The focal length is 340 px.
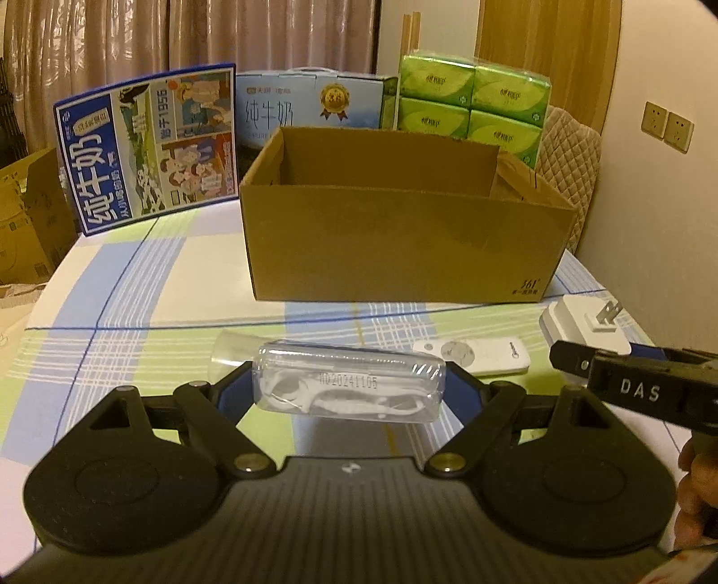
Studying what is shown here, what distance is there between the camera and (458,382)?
0.117 metres

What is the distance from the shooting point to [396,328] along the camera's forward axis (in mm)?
322

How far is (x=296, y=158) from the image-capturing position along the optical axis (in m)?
0.441

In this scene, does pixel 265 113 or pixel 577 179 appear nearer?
pixel 265 113

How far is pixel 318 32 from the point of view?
1.057 meters

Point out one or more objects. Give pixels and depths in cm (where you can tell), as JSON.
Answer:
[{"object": "clear floss case", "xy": [348, 388]}, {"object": "open cardboard box", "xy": [404, 251], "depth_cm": 30.2}]

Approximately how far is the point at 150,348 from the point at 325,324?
0.573 ft

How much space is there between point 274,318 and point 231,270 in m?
0.097

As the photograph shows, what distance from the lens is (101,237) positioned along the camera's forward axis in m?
0.407

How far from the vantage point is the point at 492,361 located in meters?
0.273

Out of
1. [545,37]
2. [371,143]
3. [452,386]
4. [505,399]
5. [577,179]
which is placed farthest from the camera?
[577,179]

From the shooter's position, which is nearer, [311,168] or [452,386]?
[452,386]

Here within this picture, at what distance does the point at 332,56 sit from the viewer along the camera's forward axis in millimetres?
1169

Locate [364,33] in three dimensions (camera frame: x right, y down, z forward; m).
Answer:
(0.055, -1.048, 1.109)

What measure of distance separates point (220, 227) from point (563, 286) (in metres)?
0.487

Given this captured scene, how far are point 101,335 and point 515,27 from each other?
3.009 ft

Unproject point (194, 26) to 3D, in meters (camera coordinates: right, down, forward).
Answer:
(-0.621, -1.027, 0.925)

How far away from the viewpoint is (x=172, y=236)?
0.421m
